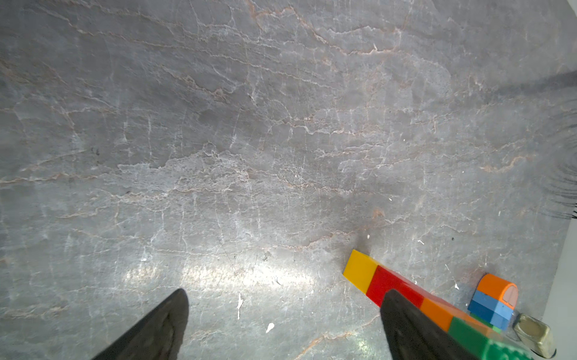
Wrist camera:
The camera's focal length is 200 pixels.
fingertip distance (the yellow brick at pixel (361, 265)) ... 157 millimeters
in-plane offset from the gripper's centerline to the green brick at pixel (493, 348) ... 118 millimeters right and 42 millimeters down
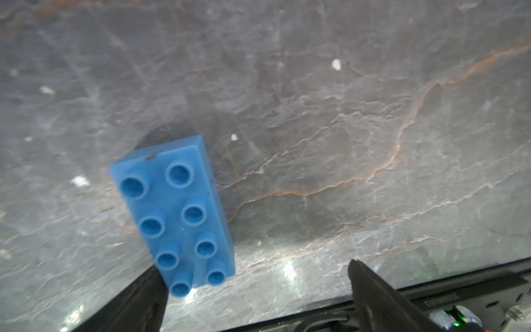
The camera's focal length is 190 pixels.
fingertip distance (the blue lego brick at pixel (163, 176)) ... 65 millimeters
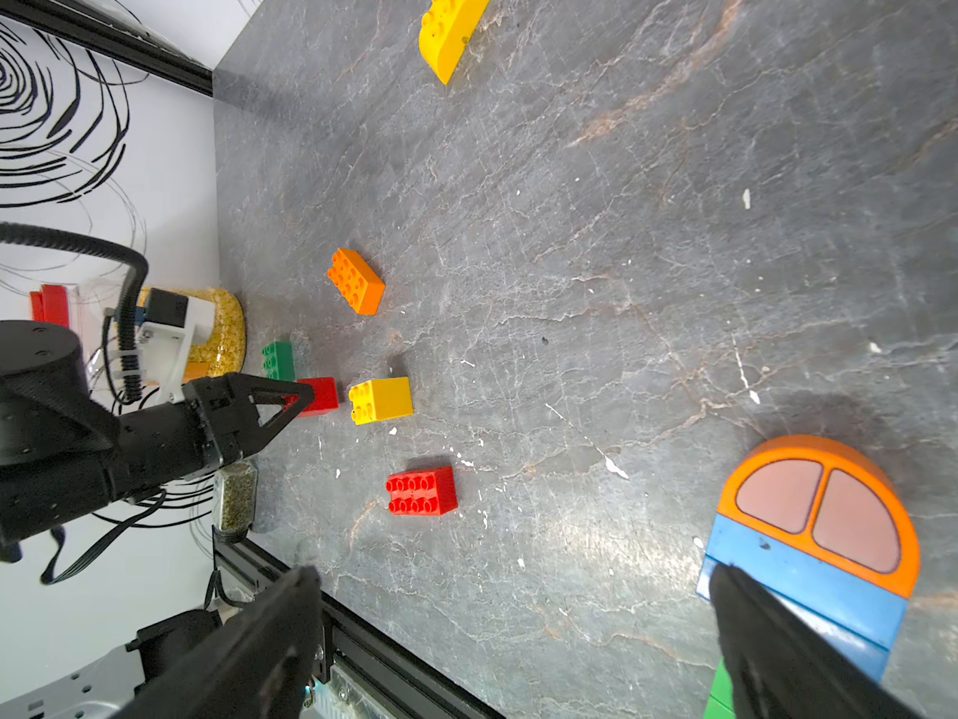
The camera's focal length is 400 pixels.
fingertip distance (the yellow brick at pixel (382, 398)) ... 272 millimeters
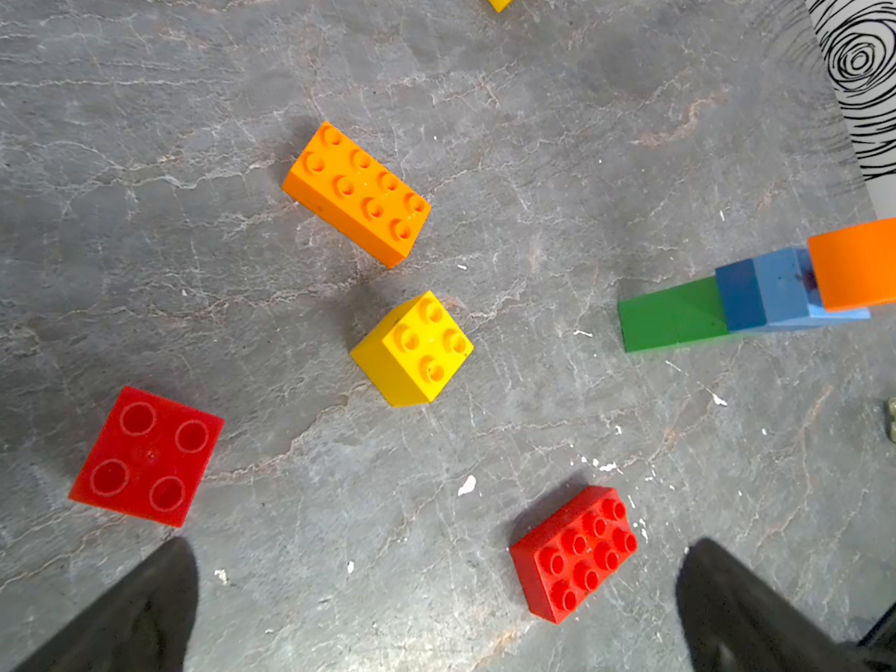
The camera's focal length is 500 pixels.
fingertip distance (the orange half-round brick at pixel (888, 260)) ... 219 millimeters
